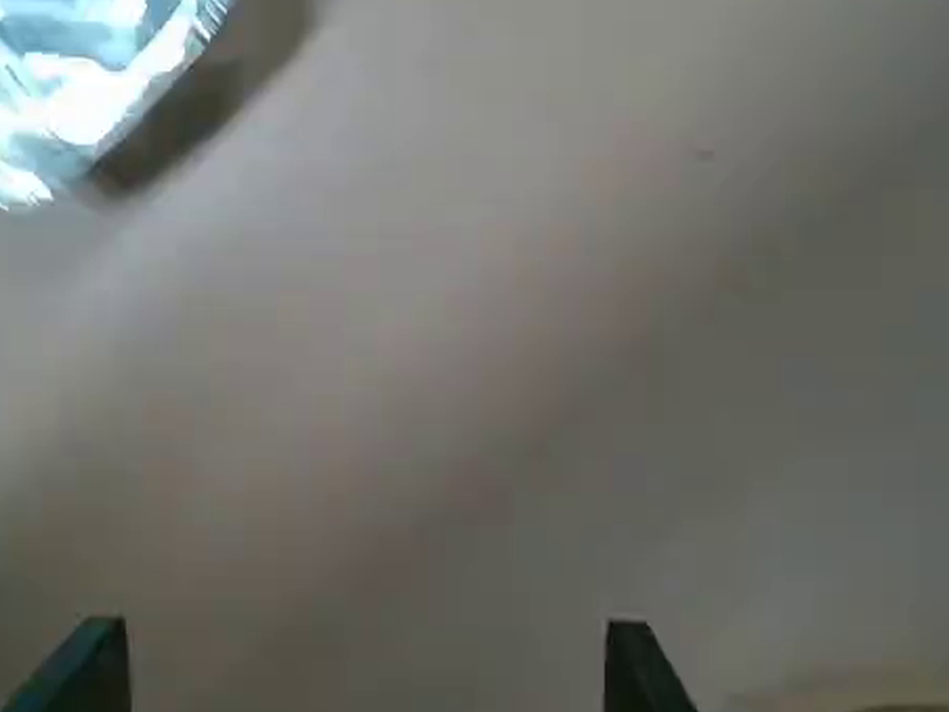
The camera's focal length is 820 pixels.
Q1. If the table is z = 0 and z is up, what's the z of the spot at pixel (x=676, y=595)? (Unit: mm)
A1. Roughly 0 mm.

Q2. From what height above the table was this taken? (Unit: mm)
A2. Roughly 386 mm.

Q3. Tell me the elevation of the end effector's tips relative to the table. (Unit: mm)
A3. Roughly 246 mm.

